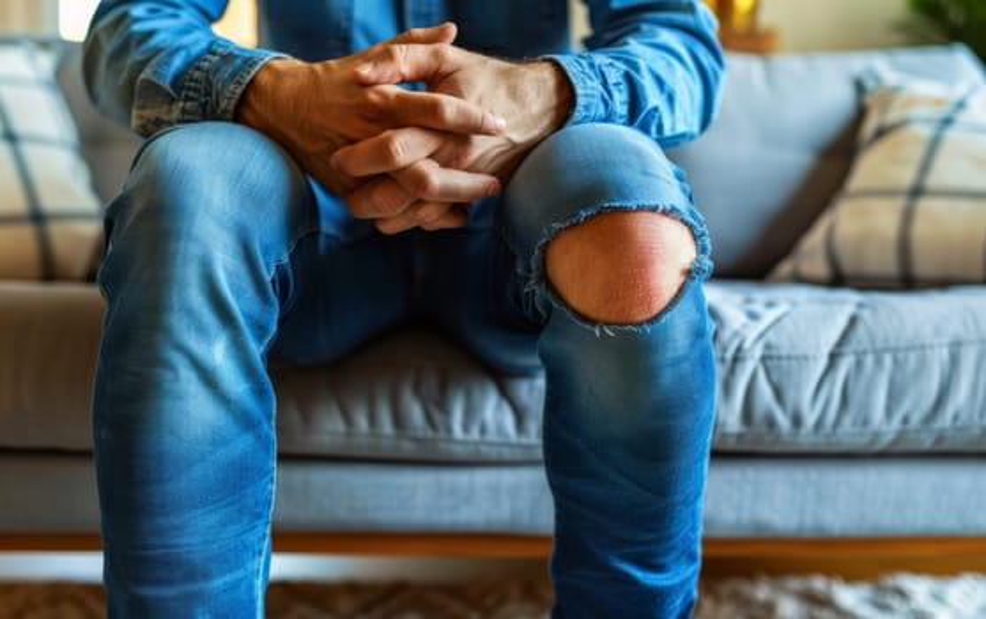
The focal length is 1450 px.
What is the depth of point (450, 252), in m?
1.168
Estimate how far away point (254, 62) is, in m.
1.079
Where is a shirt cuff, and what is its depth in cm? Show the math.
Position in the image: (220, 82)
Edge pixels: (177, 119), (268, 50)
Apparent size = sqrt((268 - 177)^2 + (119 - 50)^2) = 114 px
Actual size ≈ 8.5 cm
Distance from the camera = focal length * actual size / apparent size = 1450 * 8.5 / 114 = 108.1 cm
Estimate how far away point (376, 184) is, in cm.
104.5
